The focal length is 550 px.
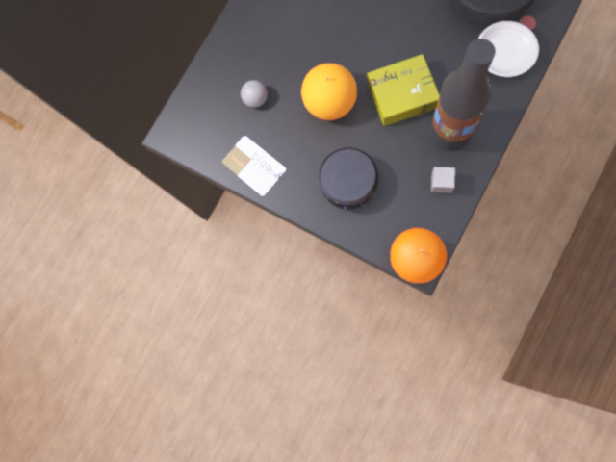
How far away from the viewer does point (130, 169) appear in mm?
1865

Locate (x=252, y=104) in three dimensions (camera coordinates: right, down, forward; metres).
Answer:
(-0.083, -0.190, 0.832)

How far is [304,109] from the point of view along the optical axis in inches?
33.36

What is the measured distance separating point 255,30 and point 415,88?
278 millimetres

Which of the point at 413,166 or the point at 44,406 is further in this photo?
the point at 44,406

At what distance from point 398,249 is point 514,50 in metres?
0.36

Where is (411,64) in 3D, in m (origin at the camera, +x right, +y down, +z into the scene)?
(0.151, -0.243, 0.809)

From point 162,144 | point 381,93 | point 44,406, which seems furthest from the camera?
point 44,406

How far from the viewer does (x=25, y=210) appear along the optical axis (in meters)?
1.88

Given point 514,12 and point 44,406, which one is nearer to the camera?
point 514,12

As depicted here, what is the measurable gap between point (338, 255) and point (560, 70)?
925 millimetres

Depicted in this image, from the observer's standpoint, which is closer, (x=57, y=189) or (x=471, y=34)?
(x=471, y=34)

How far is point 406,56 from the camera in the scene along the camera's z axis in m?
0.85

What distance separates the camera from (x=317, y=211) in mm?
813

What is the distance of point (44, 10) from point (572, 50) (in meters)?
1.58

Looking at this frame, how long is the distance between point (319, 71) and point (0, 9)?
44.1cm

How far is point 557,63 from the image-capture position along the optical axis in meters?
1.77

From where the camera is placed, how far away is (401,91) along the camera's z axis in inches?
31.57

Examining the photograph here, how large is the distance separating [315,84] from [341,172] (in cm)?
12.9

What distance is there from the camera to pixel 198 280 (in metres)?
1.76

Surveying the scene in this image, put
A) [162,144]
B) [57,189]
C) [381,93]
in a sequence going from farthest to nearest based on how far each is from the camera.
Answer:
[57,189]
[162,144]
[381,93]

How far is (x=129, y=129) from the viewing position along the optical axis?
115.7cm

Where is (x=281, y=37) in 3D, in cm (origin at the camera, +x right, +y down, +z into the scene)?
(-4.2, -30.8, 87.6)
